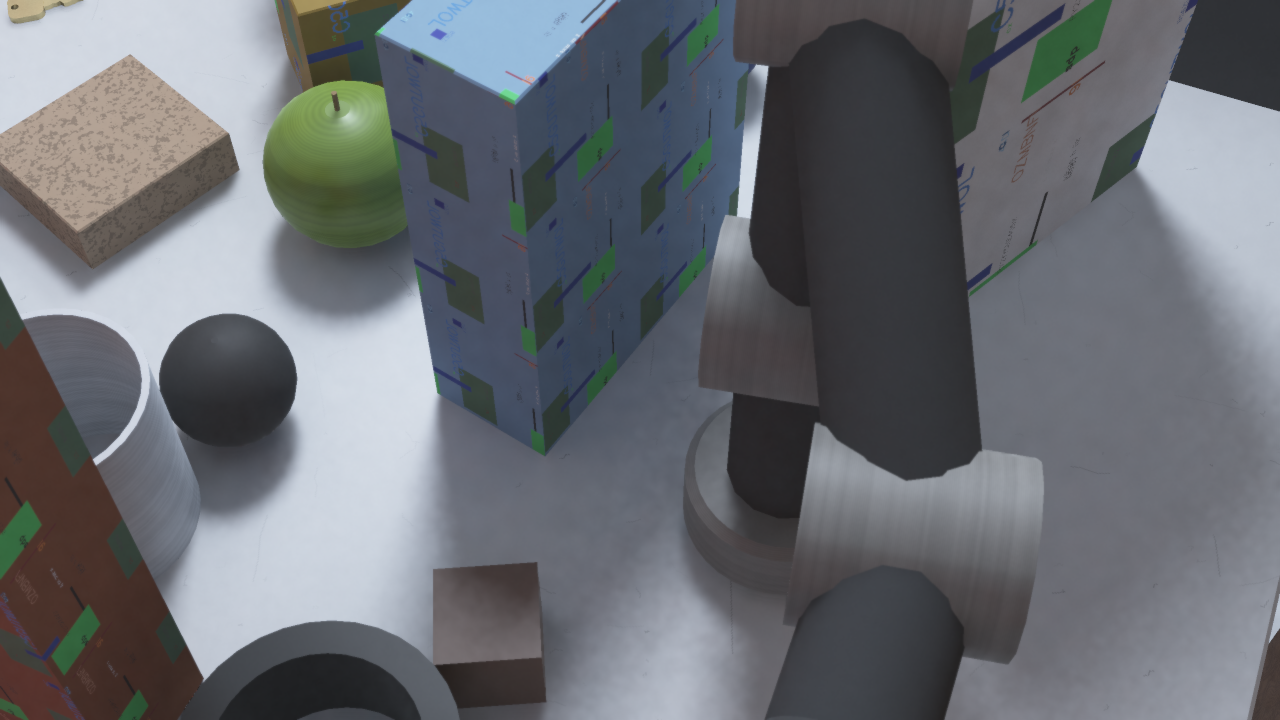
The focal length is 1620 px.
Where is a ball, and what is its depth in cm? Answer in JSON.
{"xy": [228, 380], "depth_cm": 65.7}
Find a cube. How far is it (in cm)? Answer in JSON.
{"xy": [489, 634], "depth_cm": 60.3}
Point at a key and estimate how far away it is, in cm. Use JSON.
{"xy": [33, 9], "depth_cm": 85.5}
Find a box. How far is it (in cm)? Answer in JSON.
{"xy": [558, 186], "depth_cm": 58.0}
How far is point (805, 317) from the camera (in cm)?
53.9
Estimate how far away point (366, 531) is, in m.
0.674
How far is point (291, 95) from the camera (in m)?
0.823
